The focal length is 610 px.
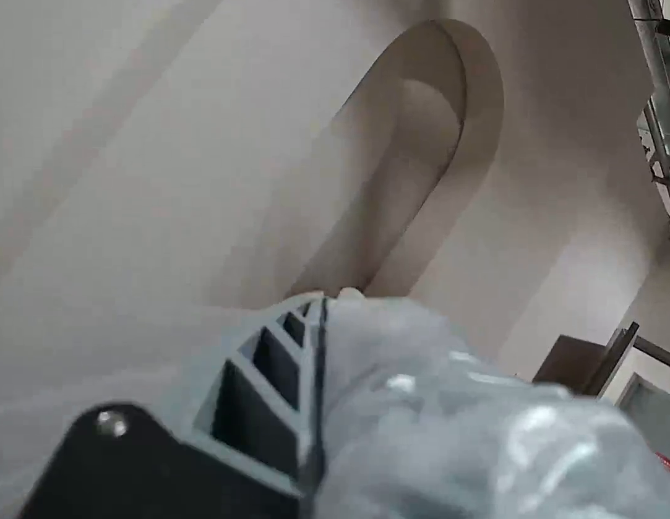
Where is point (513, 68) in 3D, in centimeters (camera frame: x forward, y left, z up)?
(212.5, -66.5, 68.2)

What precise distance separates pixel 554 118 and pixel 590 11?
1.563 ft

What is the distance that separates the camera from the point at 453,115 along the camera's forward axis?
2.310 metres

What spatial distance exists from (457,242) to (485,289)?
1.207 ft

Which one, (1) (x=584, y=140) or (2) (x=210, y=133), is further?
(1) (x=584, y=140)

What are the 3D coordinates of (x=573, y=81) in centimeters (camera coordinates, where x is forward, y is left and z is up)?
(242.1, -101.2, 71.8)

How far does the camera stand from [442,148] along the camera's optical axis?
2.351 metres

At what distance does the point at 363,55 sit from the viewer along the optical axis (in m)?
1.662

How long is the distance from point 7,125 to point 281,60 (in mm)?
680

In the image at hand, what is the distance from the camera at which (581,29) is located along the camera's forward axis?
2.321m

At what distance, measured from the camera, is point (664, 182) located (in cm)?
382.5

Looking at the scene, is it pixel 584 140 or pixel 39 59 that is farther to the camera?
pixel 584 140

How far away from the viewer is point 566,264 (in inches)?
135.61

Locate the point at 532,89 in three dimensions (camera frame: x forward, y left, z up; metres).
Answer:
(2.246, -0.771, 0.635)

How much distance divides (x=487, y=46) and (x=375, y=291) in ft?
3.272

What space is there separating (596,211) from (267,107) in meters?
2.553

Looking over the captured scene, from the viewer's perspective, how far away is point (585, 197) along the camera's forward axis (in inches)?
113.21

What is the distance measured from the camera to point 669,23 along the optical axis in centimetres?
226.3

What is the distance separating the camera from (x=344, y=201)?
6.997ft

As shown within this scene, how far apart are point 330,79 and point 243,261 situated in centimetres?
67.0
